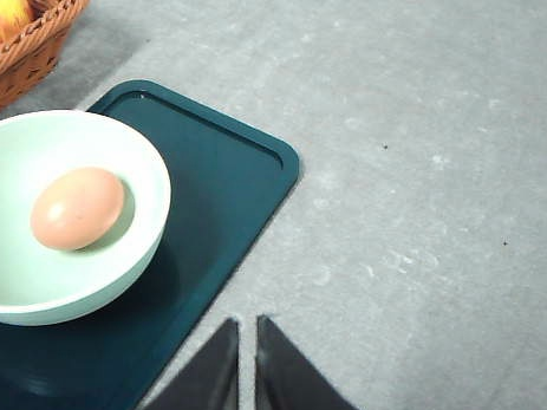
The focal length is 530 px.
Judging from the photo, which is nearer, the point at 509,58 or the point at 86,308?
the point at 86,308

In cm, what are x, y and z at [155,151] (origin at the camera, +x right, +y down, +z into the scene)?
(-6.9, -3.1, 30.9)

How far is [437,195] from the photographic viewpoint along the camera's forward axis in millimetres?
387

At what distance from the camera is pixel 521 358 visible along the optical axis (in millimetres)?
318

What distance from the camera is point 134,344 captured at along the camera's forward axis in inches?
11.68

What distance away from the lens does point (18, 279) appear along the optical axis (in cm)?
30.6

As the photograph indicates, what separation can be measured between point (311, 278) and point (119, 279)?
125mm

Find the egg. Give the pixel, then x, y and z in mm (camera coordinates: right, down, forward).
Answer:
(76, 209), at (-113, 3, 302)

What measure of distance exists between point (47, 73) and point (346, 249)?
27.7 centimetres

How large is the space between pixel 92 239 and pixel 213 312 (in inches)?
3.26

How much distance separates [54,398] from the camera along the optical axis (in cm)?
27.4

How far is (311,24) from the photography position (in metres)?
0.499

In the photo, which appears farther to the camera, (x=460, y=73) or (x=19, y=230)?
(x=460, y=73)

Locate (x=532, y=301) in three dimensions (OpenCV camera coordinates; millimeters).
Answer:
(160, 60, 341)

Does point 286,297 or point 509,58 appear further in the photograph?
point 509,58

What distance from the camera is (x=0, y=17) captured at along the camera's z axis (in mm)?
361

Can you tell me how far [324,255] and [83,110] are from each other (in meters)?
0.217

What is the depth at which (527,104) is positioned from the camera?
0.456 m
